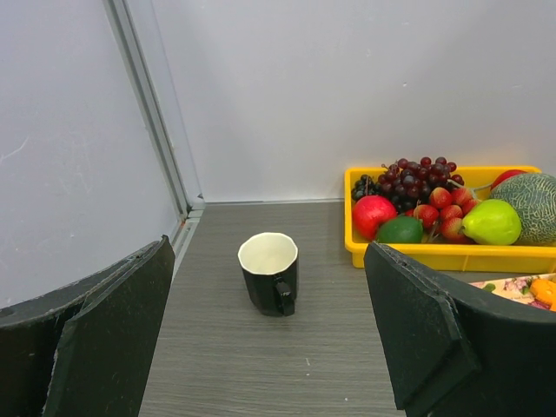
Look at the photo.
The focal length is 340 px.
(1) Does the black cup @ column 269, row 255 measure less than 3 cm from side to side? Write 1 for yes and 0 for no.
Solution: 0
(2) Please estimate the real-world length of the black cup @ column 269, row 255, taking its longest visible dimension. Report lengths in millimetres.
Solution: About 122 mm, I think.
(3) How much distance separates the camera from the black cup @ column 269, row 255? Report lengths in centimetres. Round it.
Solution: Maybe 51 cm.
